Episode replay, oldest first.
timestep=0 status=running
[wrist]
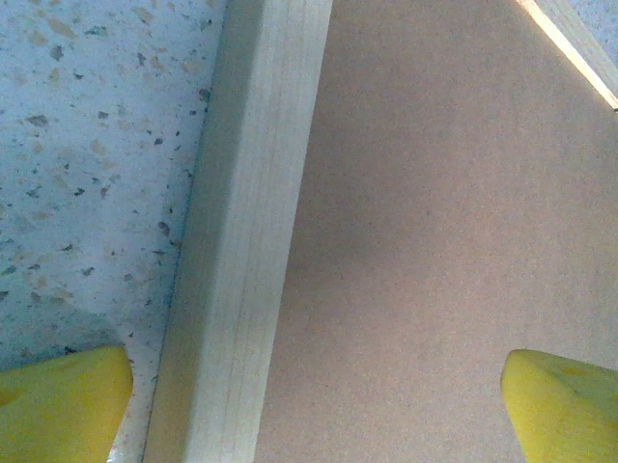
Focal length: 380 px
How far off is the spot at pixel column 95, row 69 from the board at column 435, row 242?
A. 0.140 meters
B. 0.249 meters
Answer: A. 0.140 meters
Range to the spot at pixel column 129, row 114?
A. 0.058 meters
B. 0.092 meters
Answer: B. 0.092 meters
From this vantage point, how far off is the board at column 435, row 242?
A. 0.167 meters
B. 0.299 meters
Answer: A. 0.167 meters
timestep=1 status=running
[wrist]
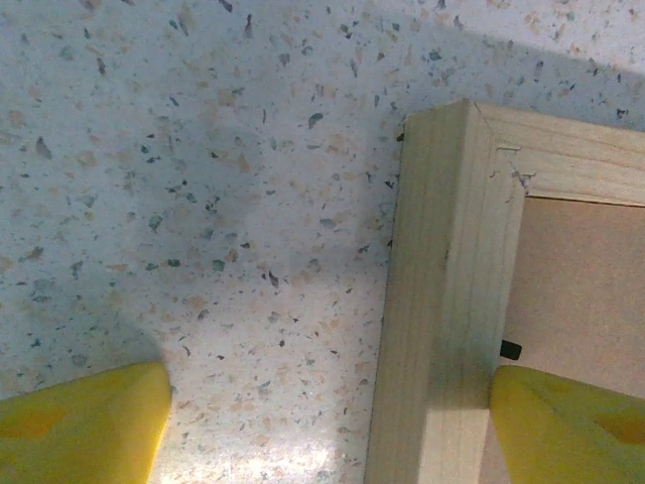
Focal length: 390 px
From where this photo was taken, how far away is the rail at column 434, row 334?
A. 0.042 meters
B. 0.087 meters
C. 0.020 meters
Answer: B. 0.087 meters
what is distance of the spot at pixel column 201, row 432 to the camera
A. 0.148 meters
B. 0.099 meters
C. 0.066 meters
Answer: B. 0.099 meters
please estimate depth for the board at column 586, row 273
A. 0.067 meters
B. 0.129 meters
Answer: B. 0.129 meters
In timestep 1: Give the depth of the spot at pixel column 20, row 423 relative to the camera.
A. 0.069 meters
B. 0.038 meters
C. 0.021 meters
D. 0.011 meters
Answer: A. 0.069 meters
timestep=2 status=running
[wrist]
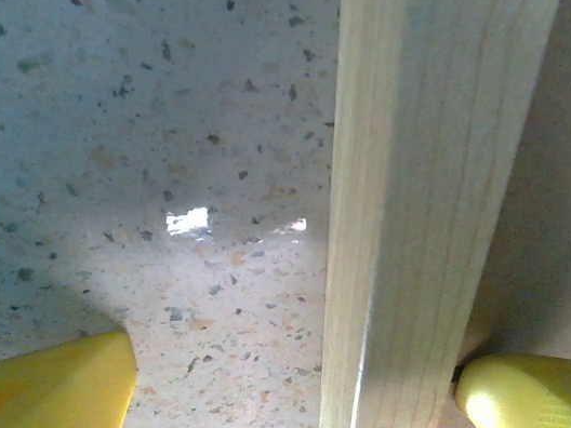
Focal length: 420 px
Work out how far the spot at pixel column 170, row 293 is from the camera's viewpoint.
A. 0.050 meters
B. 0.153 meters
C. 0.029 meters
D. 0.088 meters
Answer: D. 0.088 meters
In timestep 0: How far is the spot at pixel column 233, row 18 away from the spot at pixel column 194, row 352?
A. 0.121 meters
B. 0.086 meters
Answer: B. 0.086 meters
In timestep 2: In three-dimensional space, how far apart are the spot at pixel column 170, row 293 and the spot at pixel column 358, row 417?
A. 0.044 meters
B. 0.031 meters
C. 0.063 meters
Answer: A. 0.044 meters
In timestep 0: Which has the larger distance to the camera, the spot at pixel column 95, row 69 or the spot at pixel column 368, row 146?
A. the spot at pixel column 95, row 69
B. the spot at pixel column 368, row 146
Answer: B. the spot at pixel column 368, row 146
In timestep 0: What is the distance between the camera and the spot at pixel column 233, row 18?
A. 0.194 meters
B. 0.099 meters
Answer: B. 0.099 meters
